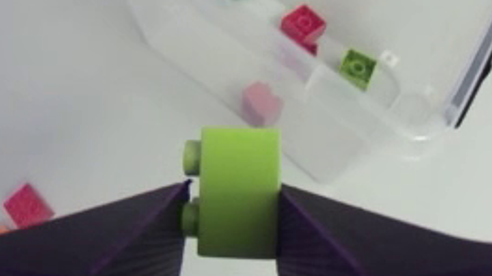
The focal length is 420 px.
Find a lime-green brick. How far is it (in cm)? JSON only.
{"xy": [235, 193], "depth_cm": 10.0}
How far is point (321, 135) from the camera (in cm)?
27.1
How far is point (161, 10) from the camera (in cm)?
31.4
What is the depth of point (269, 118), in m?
0.32
